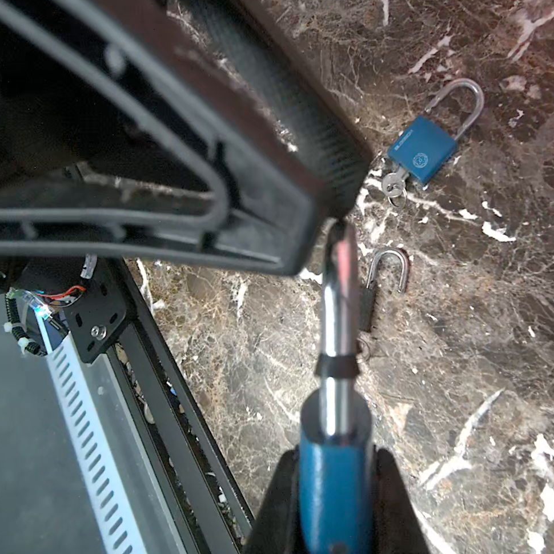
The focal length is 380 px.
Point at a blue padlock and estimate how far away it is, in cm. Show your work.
Position in the image: (425, 147)
Edge pixels: (412, 122), (451, 156)
Apparent span = sqrt((451 - 412)**2 + (156 - 122)**2) = 52 px
True span ~ 3.6 cm
Depth = focal length * true span / apparent span = 380 * 3.6 / 52 = 26.3 cm
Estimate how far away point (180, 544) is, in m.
0.284
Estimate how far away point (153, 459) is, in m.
0.315
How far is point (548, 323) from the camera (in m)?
0.223
